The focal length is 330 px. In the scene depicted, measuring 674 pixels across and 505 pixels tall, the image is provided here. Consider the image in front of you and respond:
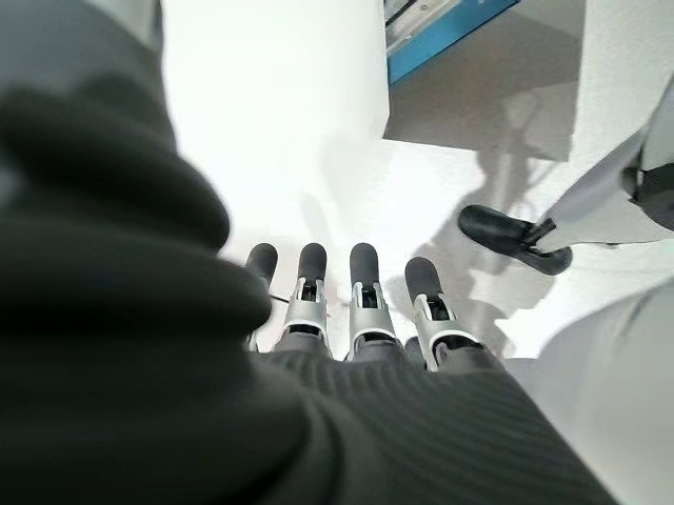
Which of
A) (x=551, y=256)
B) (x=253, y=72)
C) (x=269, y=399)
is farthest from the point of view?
(x=551, y=256)

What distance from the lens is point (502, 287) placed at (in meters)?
0.564

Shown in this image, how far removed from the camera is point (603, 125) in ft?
2.124

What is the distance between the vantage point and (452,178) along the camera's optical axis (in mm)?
649

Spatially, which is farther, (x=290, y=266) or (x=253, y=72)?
(x=290, y=266)

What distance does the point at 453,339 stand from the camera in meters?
0.091

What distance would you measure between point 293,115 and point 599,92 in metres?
0.715

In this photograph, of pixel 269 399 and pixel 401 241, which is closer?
pixel 269 399

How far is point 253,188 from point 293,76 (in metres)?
0.106

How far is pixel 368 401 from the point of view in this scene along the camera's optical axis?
0.062m

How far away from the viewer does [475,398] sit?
0.207 feet

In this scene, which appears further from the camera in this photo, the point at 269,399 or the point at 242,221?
the point at 242,221

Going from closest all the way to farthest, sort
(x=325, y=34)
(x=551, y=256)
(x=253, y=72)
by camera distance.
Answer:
(x=253, y=72)
(x=325, y=34)
(x=551, y=256)

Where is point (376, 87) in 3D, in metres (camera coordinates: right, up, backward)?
(0.097, 0.228, -0.534)

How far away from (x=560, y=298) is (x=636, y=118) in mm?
397

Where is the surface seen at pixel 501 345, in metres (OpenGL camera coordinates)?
(0.293, -0.182, -0.531)

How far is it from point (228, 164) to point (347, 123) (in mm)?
255

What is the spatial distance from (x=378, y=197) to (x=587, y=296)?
368 mm

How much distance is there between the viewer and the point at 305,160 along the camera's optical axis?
1.122 feet

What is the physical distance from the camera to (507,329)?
53.8cm

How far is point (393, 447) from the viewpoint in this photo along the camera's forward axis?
5.4 centimetres

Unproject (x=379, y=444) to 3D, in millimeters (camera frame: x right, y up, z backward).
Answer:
(10, -35, -54)

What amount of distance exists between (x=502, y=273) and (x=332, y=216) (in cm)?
32.9
